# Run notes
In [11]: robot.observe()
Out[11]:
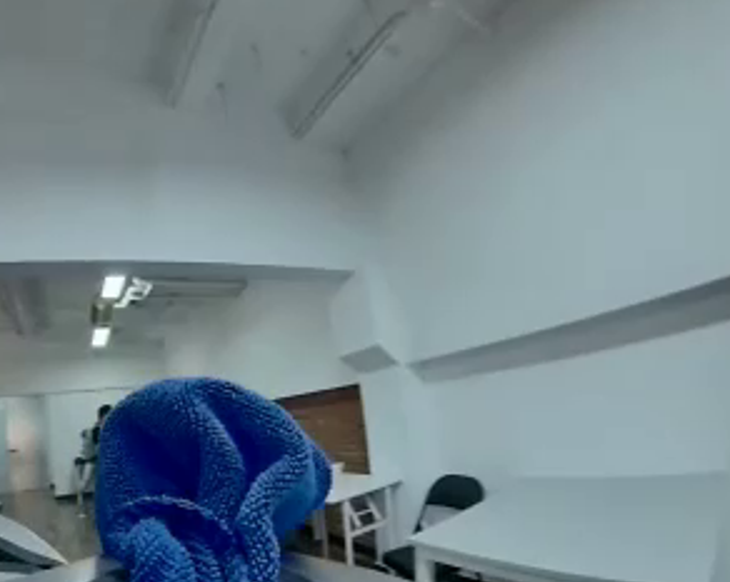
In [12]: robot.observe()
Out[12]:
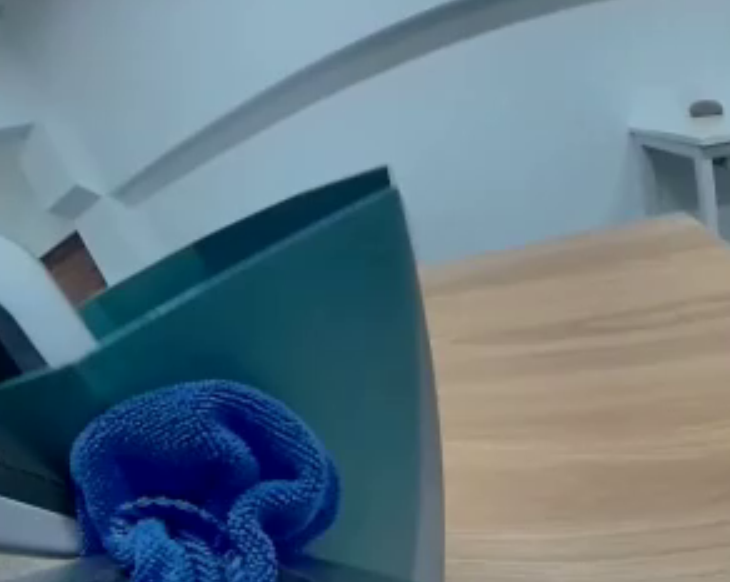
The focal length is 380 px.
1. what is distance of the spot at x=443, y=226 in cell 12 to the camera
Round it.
7 feet
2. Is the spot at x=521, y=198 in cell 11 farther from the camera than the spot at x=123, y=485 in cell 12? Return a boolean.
true
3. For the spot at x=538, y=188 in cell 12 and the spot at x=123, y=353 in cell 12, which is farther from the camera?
the spot at x=538, y=188 in cell 12
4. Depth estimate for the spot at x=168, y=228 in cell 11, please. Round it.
6 feet
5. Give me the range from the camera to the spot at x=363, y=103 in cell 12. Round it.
6 feet
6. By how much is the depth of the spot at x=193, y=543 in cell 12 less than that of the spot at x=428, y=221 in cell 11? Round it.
8 feet
